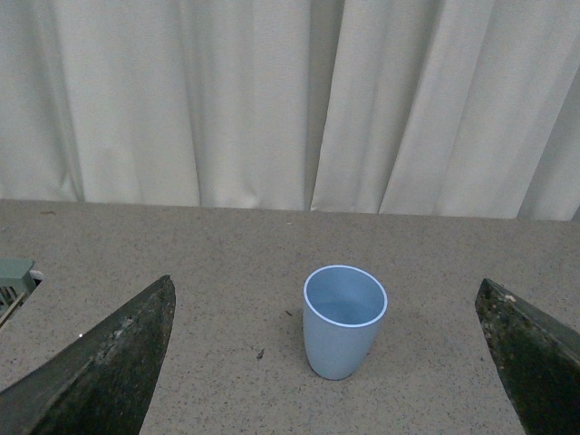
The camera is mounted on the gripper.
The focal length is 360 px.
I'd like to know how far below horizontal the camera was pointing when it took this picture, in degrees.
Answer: 33 deg
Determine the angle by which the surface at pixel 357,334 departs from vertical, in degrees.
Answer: 7 deg
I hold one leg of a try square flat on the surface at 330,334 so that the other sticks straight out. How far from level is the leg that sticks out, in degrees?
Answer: 7 deg
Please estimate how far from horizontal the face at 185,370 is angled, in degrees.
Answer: 0 deg
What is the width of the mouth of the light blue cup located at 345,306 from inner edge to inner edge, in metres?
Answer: 0.074 meters
